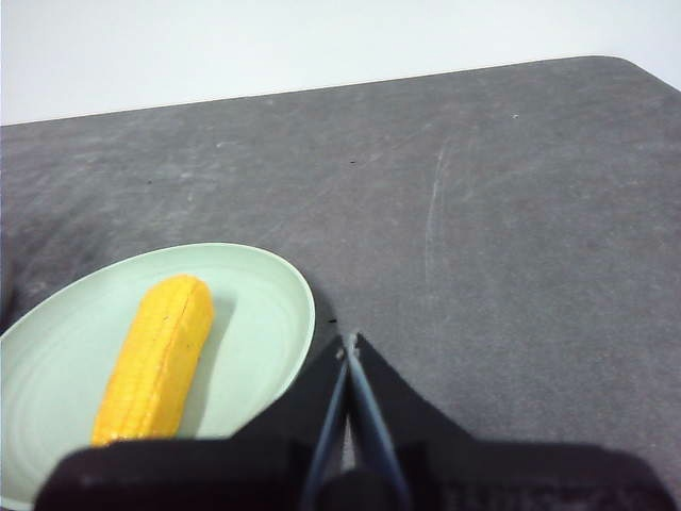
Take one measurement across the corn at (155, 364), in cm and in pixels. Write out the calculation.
Physical span ≈ 4.0 cm
Endpoints: (120, 352), (192, 377)
Span in the image = √((192 - 120)² + (377 - 352)²) = 76 px
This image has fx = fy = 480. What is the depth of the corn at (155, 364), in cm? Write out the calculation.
Depth = focal length · physical span / span in the image = 480 · 4.0 / 76 = 25.3 cm
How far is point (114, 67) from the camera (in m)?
0.760
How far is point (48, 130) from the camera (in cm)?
76.7
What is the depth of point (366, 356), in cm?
11.4
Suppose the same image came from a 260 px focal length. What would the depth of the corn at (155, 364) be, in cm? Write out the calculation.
Depth = focal length · physical span / span in the image = 260 · 4.0 / 76 = 13.7 cm
